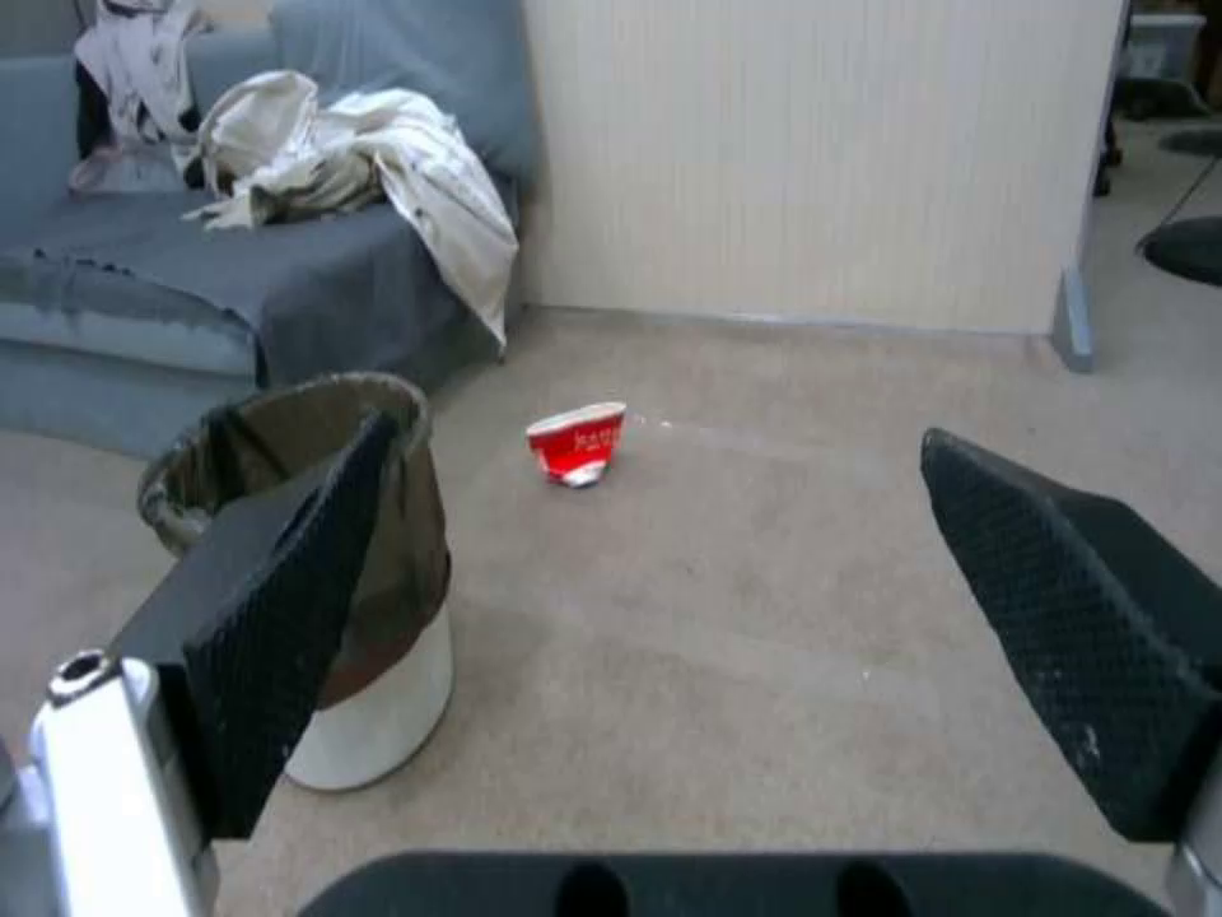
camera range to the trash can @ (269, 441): 67 cm
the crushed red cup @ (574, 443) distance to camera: 96 cm
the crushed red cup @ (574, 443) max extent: 13 cm
